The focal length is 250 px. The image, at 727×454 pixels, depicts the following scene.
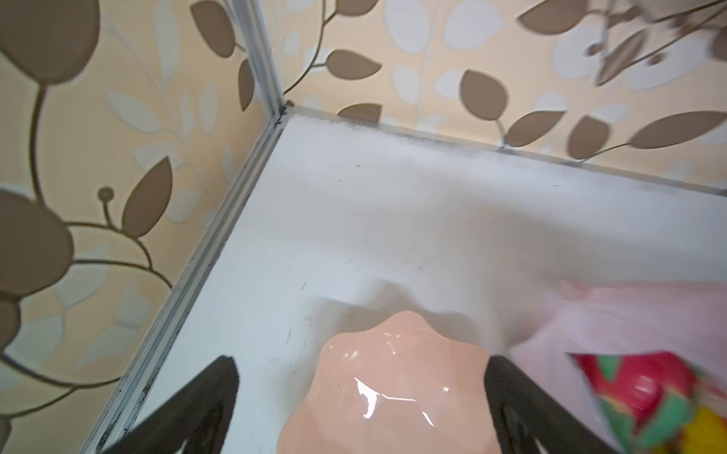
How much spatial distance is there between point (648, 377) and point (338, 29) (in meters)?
0.609

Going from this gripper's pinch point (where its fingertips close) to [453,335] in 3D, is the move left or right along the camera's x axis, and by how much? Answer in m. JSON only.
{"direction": "right", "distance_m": 0.126}

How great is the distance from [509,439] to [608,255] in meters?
0.489

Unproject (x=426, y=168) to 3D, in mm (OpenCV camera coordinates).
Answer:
(126, -104, 496)

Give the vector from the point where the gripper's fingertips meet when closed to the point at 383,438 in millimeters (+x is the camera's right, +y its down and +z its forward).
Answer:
(25, 184, 202)

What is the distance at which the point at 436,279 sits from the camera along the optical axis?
0.391 metres

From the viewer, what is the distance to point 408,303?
372mm

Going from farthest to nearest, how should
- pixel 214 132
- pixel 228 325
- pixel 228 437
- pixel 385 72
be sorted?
pixel 385 72
pixel 214 132
pixel 228 325
pixel 228 437

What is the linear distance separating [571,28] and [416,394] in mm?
527

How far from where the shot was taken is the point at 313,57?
492 mm

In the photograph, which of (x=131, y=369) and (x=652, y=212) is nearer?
(x=131, y=369)

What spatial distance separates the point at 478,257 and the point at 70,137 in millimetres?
513

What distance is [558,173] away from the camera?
494 millimetres

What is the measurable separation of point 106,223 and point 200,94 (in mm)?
201

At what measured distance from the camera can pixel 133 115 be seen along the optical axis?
28.8 cm

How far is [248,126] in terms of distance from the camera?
50.2 cm

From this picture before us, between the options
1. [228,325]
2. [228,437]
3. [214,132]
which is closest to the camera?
[228,437]

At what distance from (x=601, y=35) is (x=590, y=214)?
0.261 m

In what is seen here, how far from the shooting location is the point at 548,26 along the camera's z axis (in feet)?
1.221

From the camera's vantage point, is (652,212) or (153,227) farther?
(652,212)

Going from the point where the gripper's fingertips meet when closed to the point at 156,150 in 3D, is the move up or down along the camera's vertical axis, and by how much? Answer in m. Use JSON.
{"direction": "up", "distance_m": 0.142}

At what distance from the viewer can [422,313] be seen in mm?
366

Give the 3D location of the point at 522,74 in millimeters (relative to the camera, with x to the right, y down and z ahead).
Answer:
(271, -239, 429)

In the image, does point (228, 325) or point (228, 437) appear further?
point (228, 325)

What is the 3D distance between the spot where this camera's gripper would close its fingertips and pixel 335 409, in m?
0.269

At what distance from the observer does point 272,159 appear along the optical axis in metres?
0.496

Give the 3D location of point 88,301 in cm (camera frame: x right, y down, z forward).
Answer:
(-32.2, 8.3, 29.8)
